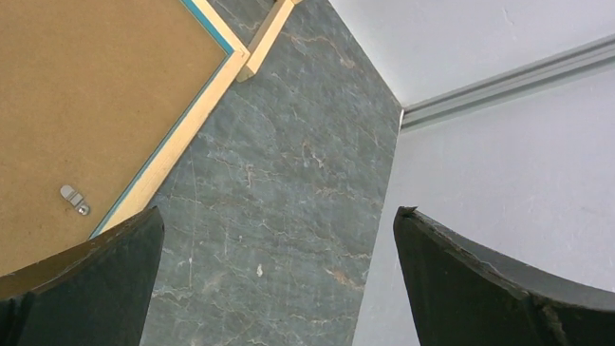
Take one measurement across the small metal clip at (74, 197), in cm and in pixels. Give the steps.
Actual size ≈ 2.2 cm
Edges: (64, 186), (88, 212)
Size in the image = √((88 - 64)² + (212 - 186)²) = 35 px
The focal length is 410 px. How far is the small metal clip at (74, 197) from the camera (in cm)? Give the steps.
Distance = focal length · actual size / size in the image = 410 · 2.2 / 35 = 25.8 cm
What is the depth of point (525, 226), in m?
0.424
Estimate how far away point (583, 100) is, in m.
0.479
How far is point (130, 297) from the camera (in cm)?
11.6
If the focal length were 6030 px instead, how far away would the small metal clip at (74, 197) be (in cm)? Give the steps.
Distance = focal length · actual size / size in the image = 6030 · 2.2 / 35 = 379.0 cm
